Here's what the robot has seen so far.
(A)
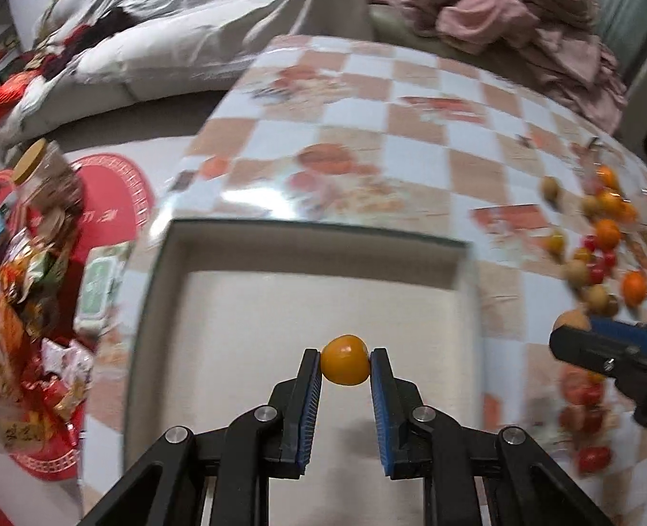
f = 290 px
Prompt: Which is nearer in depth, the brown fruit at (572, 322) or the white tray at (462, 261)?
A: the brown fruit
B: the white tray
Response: A

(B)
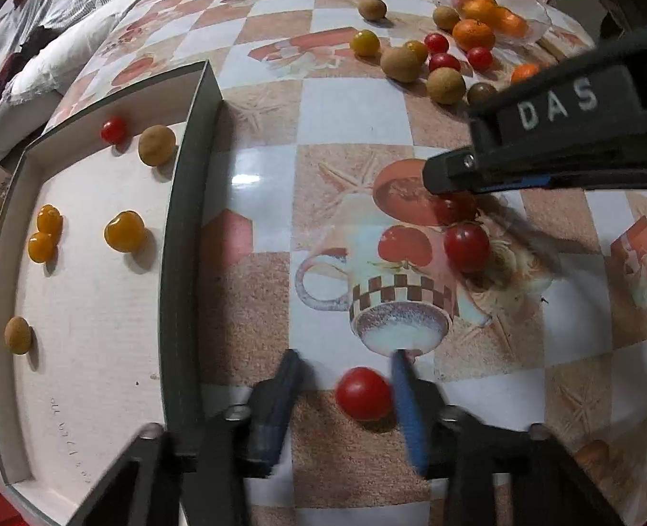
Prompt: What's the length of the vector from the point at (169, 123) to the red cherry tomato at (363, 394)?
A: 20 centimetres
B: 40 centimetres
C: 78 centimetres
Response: A

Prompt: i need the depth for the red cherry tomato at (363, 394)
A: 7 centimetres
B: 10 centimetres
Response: B

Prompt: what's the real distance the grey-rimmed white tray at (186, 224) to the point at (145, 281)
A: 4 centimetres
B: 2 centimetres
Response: A

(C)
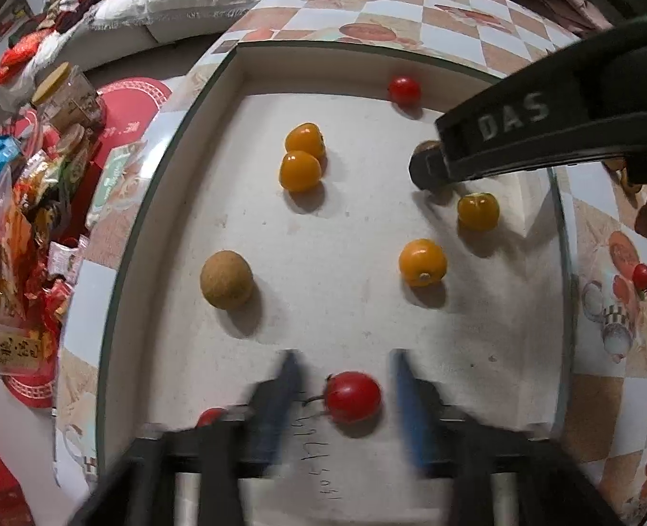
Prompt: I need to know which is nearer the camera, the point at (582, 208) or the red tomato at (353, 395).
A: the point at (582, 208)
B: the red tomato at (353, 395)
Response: B

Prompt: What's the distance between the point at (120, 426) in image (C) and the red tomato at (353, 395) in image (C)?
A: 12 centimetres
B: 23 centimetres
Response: A

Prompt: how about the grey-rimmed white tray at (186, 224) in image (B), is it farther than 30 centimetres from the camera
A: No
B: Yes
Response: A

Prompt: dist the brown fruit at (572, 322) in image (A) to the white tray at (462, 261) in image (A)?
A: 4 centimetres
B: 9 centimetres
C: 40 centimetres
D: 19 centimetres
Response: B

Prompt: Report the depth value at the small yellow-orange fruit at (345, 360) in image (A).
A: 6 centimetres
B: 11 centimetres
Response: B

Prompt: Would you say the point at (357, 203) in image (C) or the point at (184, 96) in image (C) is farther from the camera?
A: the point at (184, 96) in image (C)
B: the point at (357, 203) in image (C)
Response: A

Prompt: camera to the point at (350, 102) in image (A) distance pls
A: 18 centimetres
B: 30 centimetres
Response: B

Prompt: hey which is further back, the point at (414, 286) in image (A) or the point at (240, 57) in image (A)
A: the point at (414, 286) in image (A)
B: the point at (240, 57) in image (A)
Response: B

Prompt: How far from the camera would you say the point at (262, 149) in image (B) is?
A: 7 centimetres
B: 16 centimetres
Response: B

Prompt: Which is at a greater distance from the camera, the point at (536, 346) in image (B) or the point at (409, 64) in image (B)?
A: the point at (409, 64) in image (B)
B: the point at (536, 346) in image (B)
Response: A

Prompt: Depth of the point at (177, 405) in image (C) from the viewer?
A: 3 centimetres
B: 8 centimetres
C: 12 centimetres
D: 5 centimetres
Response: C

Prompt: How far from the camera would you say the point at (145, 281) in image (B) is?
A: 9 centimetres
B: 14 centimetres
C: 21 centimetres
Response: B

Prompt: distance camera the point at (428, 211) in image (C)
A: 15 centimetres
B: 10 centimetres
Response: A

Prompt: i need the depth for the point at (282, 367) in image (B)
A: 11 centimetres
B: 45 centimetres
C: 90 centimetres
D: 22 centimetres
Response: A

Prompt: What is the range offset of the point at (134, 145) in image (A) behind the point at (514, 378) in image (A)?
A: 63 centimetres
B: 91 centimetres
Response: B

